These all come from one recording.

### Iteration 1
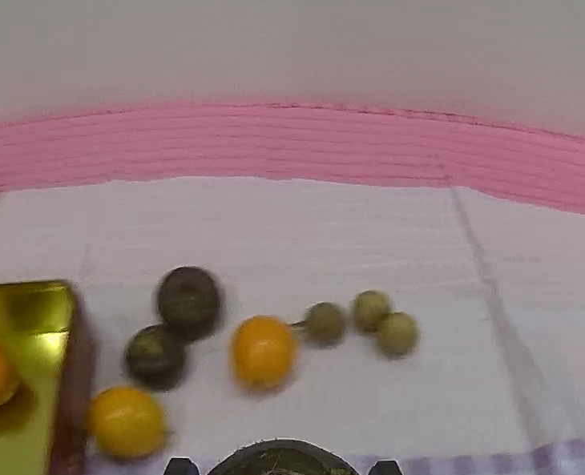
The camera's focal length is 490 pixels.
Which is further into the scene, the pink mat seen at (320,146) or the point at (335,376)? the pink mat seen at (320,146)
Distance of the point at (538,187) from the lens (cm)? 44.7 centimeters
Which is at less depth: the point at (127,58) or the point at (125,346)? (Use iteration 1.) the point at (125,346)

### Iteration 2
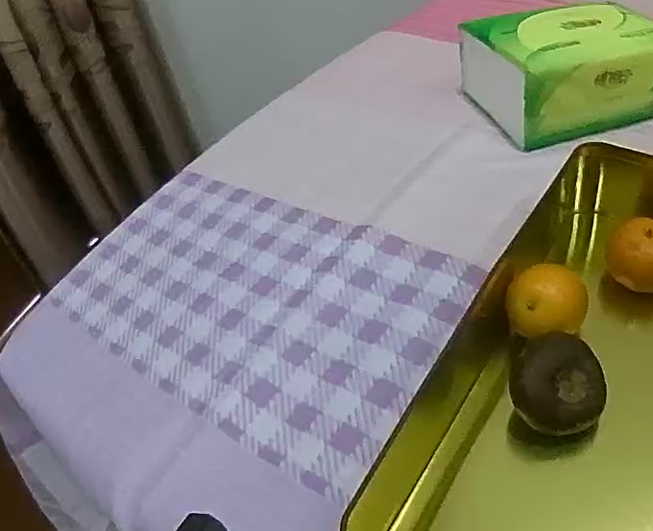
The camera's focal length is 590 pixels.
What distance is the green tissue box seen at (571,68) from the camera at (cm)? 32.5 centimeters
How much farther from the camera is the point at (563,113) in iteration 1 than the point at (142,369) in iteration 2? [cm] 22.7 centimeters
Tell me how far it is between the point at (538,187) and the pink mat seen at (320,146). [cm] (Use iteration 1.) 21.7 centimeters
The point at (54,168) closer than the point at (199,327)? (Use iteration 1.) nope
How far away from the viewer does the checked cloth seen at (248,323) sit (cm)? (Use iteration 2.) 30.8 centimeters
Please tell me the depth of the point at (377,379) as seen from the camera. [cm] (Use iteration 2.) 26.0 centimeters
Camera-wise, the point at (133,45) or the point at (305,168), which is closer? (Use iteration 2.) the point at (305,168)
